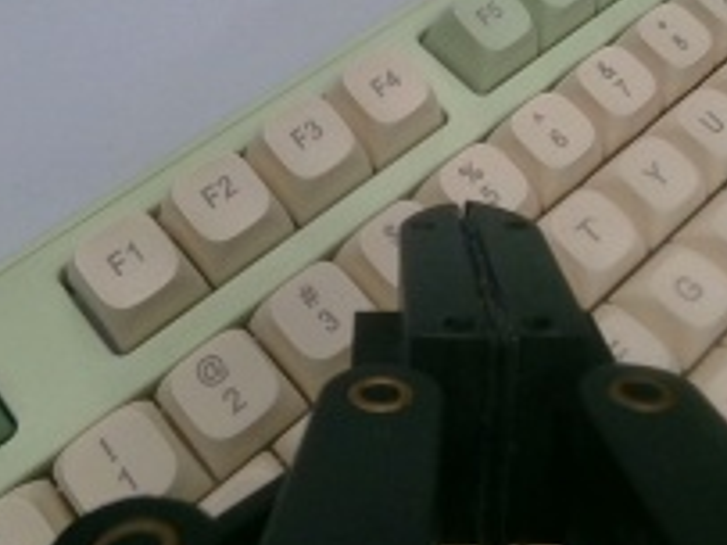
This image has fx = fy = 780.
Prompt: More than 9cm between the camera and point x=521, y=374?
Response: No

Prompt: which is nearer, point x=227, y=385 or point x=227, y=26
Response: Point x=227, y=385

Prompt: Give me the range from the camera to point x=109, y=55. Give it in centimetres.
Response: Approximately 20.0cm

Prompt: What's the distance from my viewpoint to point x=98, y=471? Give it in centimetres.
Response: Approximately 11.5cm

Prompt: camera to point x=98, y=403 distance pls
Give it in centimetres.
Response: Approximately 12.8cm

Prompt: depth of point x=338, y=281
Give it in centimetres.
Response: Approximately 13.0cm

